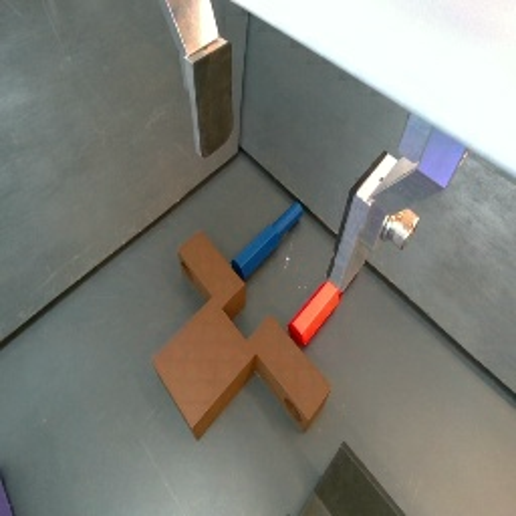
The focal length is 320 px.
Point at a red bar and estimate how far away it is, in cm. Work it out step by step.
Position in the image: (317, 315)
Edge pixels: (305, 305), (326, 321)
Apparent size = sqrt((326 - 305)**2 + (321 - 305)**2) = 26 px
Actual size ~ 2.4 cm
Distance = focal length * actual size / apparent size = 320 * 2.4 / 26 = 29.5 cm
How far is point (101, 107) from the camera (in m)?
0.34
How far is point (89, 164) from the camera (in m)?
0.34
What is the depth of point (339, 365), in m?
0.30
